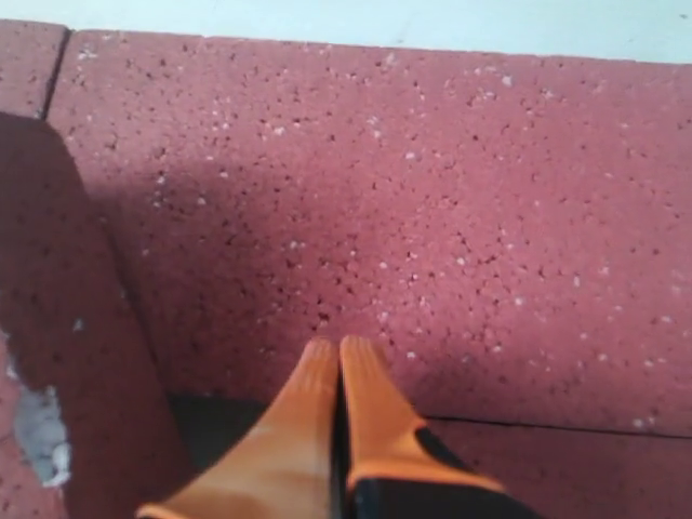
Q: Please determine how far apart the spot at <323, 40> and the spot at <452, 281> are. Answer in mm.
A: 96
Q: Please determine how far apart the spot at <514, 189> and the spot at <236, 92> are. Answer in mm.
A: 94
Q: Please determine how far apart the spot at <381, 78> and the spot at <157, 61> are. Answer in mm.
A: 75
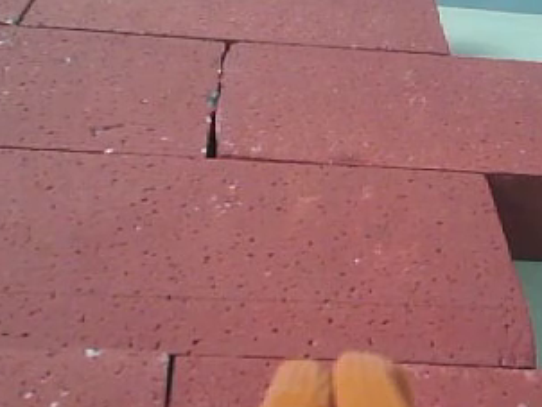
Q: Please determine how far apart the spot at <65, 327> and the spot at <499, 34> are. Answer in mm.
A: 433
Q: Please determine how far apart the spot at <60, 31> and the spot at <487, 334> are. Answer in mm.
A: 295
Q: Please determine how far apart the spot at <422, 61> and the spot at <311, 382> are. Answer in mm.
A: 395
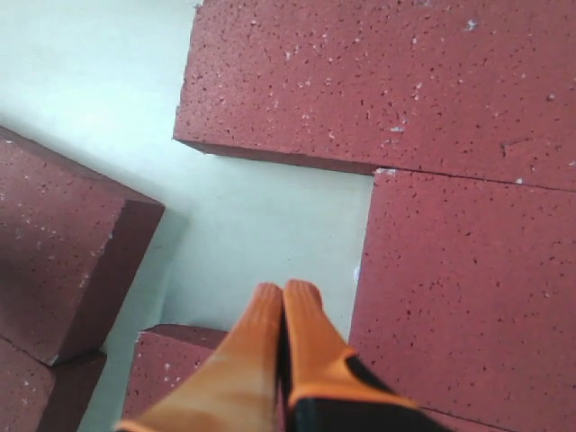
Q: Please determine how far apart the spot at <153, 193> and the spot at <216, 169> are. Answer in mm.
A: 53
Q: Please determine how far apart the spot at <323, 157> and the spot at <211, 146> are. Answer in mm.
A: 75
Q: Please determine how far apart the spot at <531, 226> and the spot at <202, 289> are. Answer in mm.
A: 211
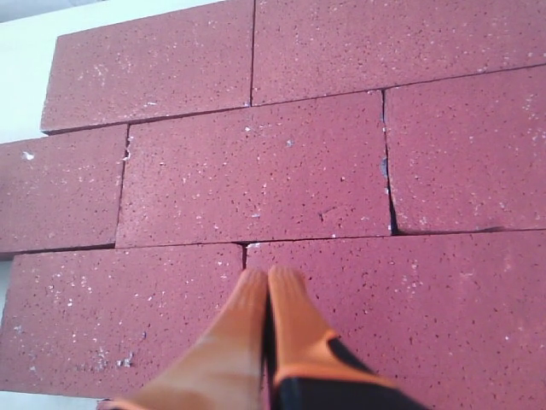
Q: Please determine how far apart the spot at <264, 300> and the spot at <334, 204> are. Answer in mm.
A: 233
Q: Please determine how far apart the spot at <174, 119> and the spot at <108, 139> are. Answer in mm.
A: 71
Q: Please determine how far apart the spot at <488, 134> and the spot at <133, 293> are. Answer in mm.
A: 305
